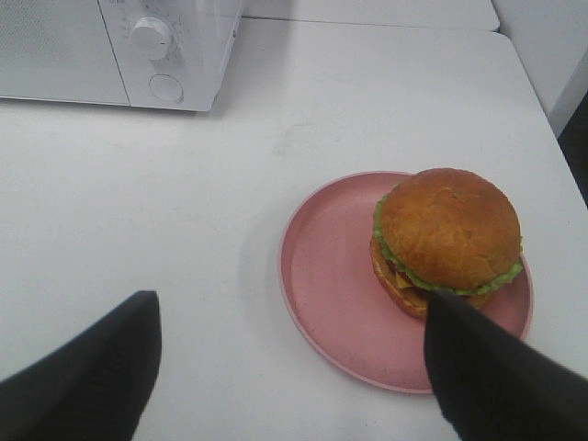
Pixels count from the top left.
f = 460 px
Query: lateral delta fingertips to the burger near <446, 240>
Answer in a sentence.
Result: The off-center distance of the burger near <446, 240> from the gripper centerline is 4.4 in right.
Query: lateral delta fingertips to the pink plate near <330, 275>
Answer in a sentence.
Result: The off-center distance of the pink plate near <330, 275> from the gripper centerline is 1.4 in right.
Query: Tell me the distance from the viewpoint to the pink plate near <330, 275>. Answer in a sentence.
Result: Along the camera's viewing axis, the pink plate near <330, 275> is 15.9 in out.
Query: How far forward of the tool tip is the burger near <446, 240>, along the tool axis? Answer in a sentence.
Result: Projected onto the approach axis, the distance from the fingertips to the burger near <446, 240> comes to 7.5 in.
